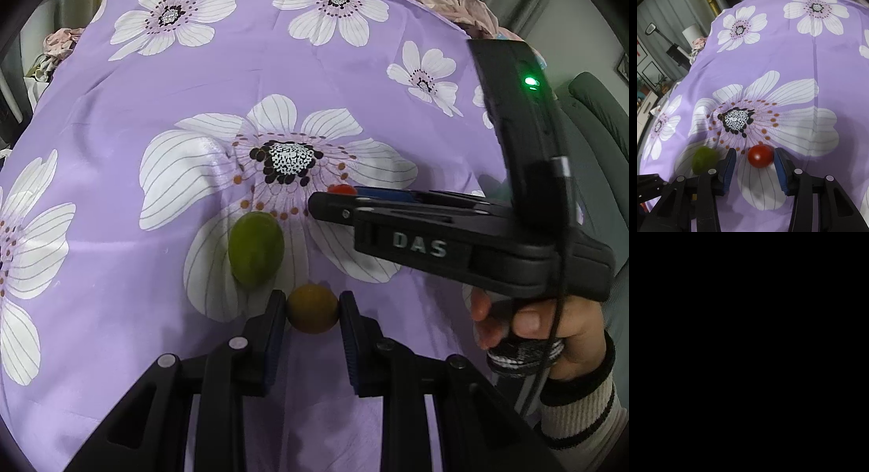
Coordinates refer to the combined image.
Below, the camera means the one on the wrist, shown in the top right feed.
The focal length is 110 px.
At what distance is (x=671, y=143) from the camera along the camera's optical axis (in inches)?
7.32

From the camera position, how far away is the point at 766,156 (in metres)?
0.105

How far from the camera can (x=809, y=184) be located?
0.057m

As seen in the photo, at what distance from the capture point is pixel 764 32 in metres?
0.310

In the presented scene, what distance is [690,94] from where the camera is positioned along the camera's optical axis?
252 mm

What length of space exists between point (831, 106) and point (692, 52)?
675 mm

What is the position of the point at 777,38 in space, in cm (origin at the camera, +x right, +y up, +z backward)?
(7.9, 25.7, -28.7)

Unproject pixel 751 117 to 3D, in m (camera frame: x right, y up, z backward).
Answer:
(-0.001, -0.002, -0.126)

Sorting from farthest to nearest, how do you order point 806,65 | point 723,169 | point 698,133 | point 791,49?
1. point 791,49
2. point 806,65
3. point 698,133
4. point 723,169

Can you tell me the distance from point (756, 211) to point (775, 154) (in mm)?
71

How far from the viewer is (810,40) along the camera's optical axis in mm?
230

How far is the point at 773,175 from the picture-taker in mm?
104

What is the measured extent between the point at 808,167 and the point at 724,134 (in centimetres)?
11.1

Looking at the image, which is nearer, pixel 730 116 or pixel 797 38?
pixel 730 116

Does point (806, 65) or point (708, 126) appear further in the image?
point (806, 65)

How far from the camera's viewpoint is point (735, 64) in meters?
0.269

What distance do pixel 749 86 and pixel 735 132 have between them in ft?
0.319

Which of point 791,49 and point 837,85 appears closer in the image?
point 837,85

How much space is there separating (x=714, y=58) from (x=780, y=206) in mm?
439

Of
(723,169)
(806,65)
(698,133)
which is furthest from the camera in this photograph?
(806,65)

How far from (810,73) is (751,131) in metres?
0.146

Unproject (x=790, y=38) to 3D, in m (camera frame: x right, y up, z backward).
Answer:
(0.113, 0.240, -0.262)

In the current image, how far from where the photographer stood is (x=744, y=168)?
120mm
